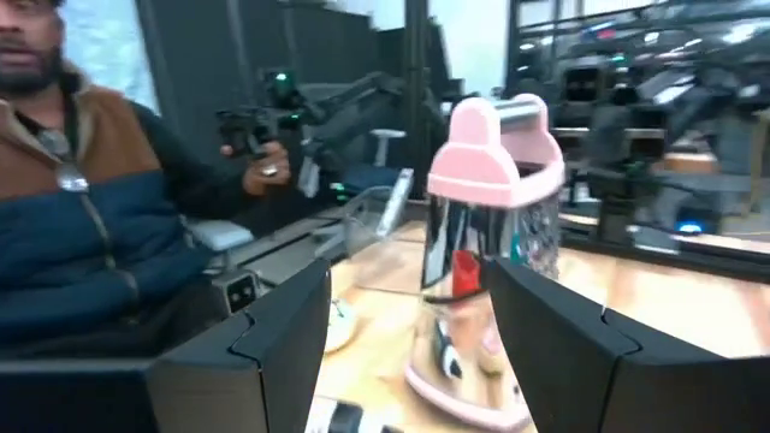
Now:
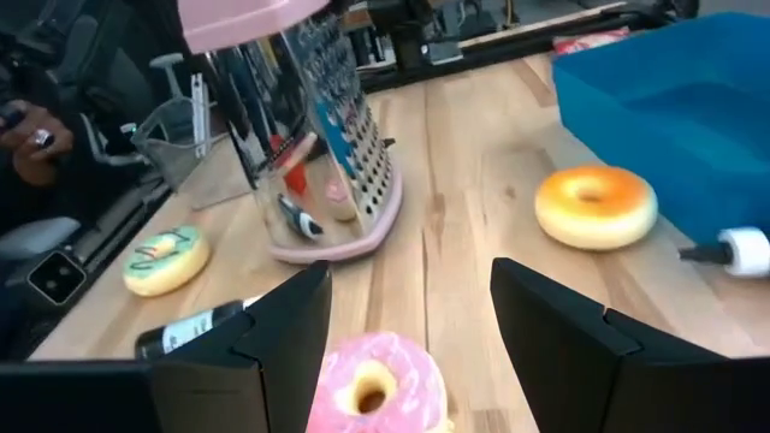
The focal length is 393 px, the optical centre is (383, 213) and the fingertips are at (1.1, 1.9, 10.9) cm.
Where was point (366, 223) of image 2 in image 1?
[508, 390]
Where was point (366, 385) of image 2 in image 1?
out of view
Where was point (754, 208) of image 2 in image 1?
out of view
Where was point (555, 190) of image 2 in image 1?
out of view
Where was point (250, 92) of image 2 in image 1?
[459, 224]
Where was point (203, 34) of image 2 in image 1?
[444, 183]
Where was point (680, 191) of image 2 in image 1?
out of view
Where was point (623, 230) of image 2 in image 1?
out of view
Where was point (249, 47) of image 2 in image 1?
[476, 206]
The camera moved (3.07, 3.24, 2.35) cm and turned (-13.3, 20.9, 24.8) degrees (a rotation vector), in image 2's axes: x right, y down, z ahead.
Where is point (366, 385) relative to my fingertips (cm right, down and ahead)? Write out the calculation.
Same point in image 1: out of view, so can't triangulate
Depth by eye ≈ 22.5 cm
Right of the camera = (x − centre x) × depth ÷ focal length = (366 − 383) × 22.5 ÷ 393 = -1.0 cm
Down from the camera = (y − centre y) × depth ÷ focal length = (385 − 213) × 22.5 ÷ 393 = 9.8 cm
Offset = (right, down, depth) − fingertips = (-1.0, 9.8, 22.5) − (1.1, 1.9, 10.9) = (-2.1, 7.9, 11.6) cm
Between the fingers? no
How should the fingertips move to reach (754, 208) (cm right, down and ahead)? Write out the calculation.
Same point in image 1: out of view, so can't triangulate
Depth by eye ≈ 22.5 cm
Right of the camera ≈ 21.6 cm
Down from the camera ≈ -0.3 cm
Offset = (right, down, depth) − fingertips = (21.6, -0.3, 22.5) − (1.1, 1.9, 10.9) = (20.5, -2.2, 11.6) cm
Between the fingers? no
